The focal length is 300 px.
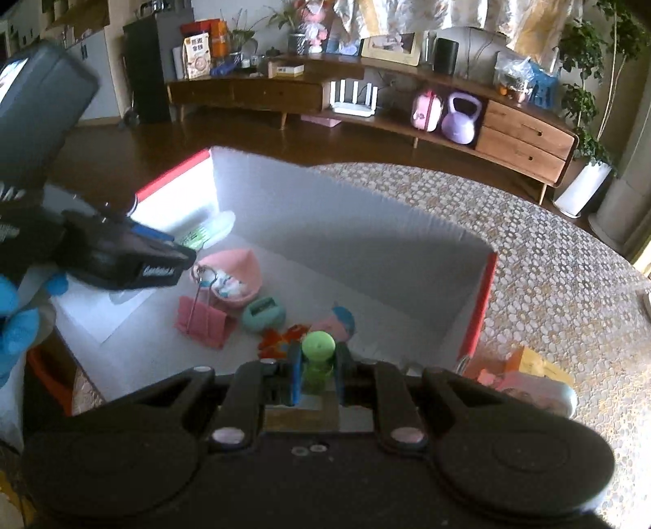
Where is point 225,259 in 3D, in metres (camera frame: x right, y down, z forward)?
(-0.091, -0.018, 0.284)

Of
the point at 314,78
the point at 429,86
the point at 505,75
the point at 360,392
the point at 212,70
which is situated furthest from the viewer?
the point at 212,70

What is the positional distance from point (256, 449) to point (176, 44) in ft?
7.89

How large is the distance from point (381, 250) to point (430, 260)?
0.04 m

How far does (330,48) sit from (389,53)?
348 millimetres

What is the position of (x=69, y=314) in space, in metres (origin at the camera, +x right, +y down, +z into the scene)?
(-0.214, 0.032, 0.193)

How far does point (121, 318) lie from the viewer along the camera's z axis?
0.26 meters

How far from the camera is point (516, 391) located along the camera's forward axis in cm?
19.6

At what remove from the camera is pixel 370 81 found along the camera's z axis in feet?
4.76

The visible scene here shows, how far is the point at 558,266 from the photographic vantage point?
0.33 metres

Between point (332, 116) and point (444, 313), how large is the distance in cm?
155.4

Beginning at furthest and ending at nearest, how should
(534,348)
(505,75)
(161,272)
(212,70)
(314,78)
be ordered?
(212,70) > (314,78) > (505,75) > (534,348) > (161,272)

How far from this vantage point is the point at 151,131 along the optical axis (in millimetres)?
1810

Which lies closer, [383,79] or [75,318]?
[75,318]

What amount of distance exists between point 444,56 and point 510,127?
0.53m

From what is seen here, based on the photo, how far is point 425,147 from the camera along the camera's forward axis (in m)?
1.60

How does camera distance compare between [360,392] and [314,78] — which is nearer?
[360,392]

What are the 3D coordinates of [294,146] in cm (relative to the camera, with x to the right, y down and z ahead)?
(-13.6, -71.8, 155.7)

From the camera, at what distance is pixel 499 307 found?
28.7 centimetres

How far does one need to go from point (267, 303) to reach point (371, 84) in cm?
162.7

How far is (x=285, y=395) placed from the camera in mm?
95

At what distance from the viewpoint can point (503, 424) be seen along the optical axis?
53mm

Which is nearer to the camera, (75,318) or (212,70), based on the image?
(75,318)
